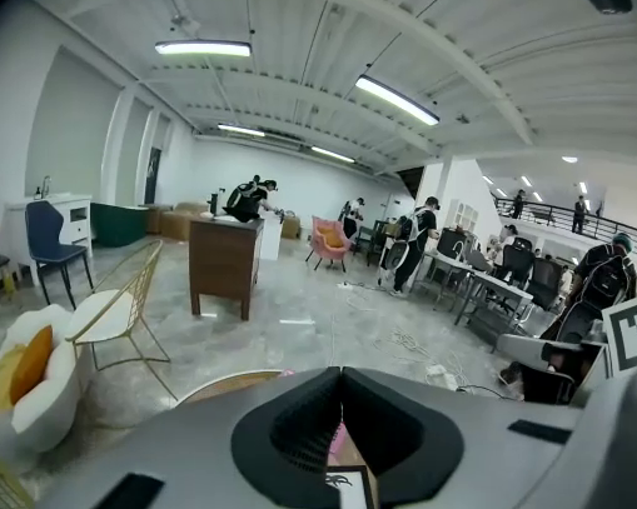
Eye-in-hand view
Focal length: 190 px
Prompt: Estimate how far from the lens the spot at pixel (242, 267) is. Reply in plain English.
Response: Roughly 1.33 m from the viewpoint.

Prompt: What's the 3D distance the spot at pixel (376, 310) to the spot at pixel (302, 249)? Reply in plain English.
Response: Around 2.35 m.

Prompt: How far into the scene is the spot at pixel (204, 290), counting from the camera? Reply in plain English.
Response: Roughly 1.32 m.

